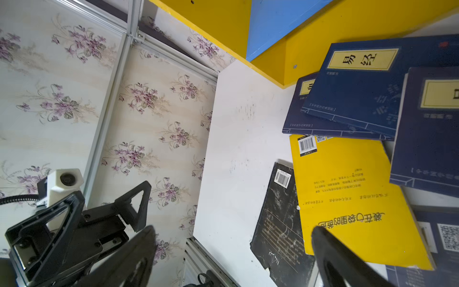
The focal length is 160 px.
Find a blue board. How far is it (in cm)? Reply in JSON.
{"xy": [276, 16], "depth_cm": 28.7}
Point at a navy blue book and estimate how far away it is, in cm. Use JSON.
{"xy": [354, 96], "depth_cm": 26.0}
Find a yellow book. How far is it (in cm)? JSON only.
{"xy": [349, 200], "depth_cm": 23.8}
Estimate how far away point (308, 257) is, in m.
0.276
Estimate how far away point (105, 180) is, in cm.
57.2
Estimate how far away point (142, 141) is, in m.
0.647
